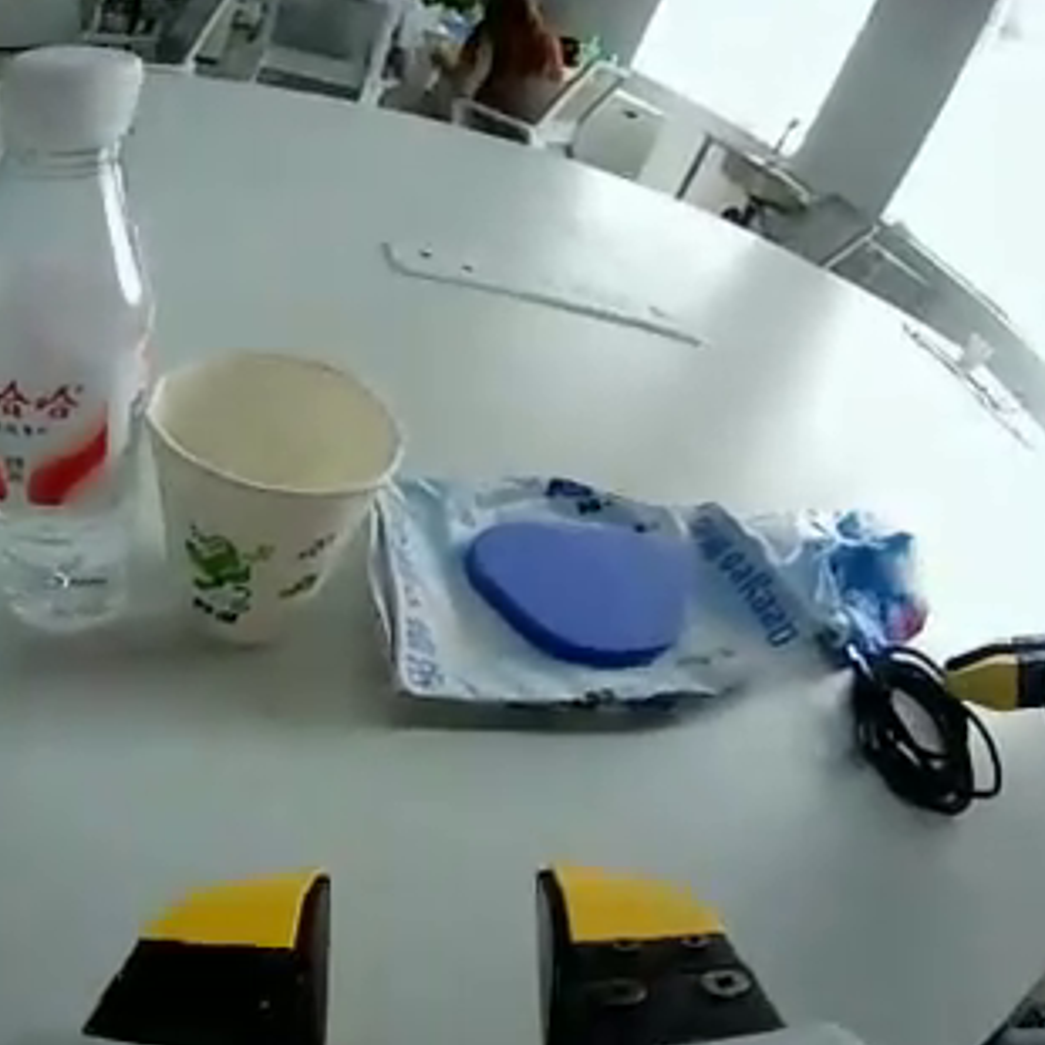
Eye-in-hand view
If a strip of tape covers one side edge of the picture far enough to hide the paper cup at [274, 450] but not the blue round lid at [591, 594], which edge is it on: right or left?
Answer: left
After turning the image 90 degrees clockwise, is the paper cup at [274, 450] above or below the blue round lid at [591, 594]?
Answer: above
